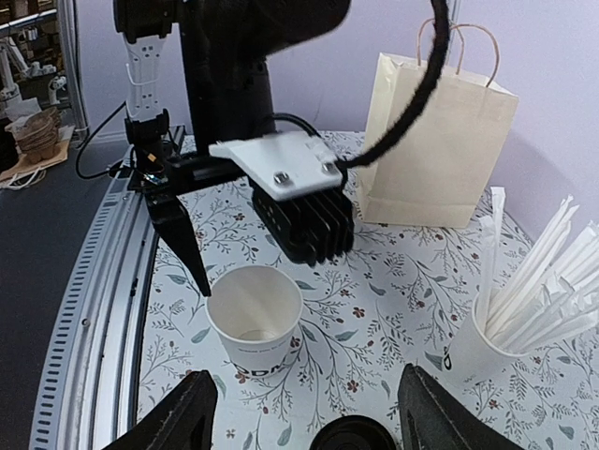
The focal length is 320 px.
The spot at pixel [190, 52] is more remote from the camera than the spot at pixel [332, 236] by 3.2 cm.
From the viewpoint of this photo, the spot at pixel [134, 166] is 62.9 cm away.
The depth of the spot at pixel [323, 297] is 41.9 cm.
The spot at pixel [291, 294] lies at roughly 30.1 cm from the camera.
